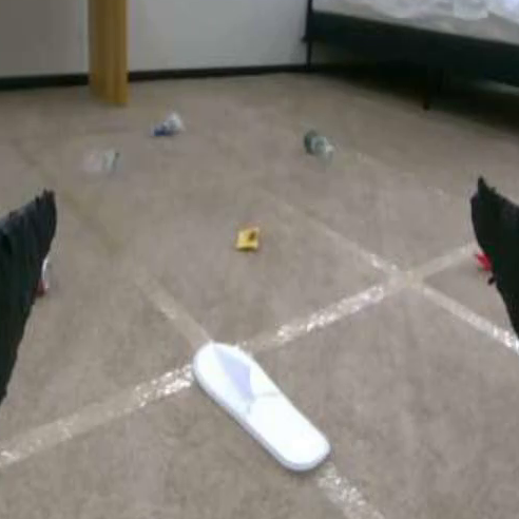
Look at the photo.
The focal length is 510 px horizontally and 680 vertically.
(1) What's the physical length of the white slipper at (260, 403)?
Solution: 27.5 centimetres
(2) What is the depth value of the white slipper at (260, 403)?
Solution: 81.8 centimetres
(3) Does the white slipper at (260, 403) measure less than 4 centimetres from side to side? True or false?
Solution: false
